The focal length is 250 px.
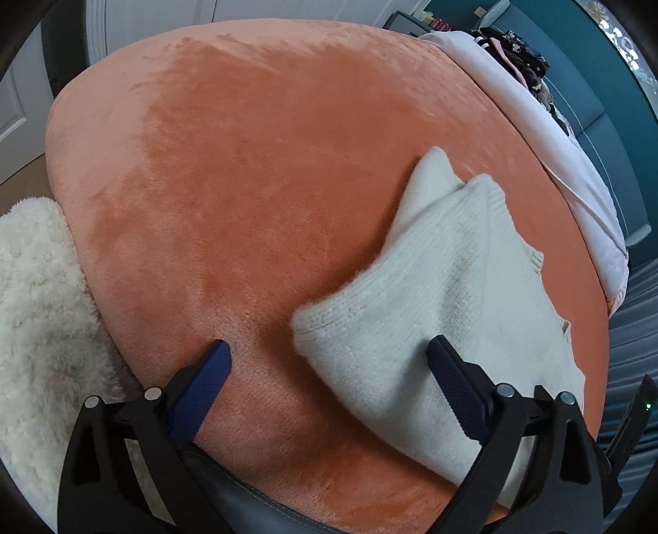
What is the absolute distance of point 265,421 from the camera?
98mm

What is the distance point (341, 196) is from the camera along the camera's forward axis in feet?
0.50

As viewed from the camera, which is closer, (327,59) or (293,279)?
(293,279)

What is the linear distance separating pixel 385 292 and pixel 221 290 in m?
0.07

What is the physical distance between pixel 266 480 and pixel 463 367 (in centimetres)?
10.5

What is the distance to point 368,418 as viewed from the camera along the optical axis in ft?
0.32

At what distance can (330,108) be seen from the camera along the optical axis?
0.18m

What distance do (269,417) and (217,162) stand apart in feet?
0.44

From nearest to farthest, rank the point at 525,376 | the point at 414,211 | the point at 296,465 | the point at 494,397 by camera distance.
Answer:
the point at 494,397
the point at 296,465
the point at 414,211
the point at 525,376

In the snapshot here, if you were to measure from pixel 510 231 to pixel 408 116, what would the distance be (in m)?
0.17

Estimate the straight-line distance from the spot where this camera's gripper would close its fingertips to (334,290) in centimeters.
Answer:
2.3

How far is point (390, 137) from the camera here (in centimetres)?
20.4

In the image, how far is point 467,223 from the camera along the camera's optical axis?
0.14 metres

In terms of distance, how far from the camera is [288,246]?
0.419 feet

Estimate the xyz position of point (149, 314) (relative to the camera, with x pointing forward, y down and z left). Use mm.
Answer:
(90, 21, 79)

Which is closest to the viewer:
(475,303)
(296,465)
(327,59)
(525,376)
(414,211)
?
(296,465)

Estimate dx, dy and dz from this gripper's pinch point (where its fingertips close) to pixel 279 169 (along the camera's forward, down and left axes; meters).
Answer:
(0.009, -0.093, 0.029)

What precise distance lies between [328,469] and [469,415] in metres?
0.08

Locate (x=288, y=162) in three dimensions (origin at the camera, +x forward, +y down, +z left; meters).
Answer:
(0.144, -0.064, 0.024)

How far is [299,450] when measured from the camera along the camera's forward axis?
0.10 metres

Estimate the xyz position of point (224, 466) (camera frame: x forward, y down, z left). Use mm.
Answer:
(83, 92, 48)

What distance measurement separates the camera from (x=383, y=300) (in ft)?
0.34

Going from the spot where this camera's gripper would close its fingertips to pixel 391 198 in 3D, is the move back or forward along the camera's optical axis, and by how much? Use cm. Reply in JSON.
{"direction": "forward", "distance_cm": 4.4}

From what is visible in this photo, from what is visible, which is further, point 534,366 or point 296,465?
point 534,366

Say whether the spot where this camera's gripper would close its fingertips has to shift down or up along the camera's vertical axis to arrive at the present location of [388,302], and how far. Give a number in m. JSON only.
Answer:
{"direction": "up", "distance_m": 0.020}

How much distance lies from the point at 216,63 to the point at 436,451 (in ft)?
1.03
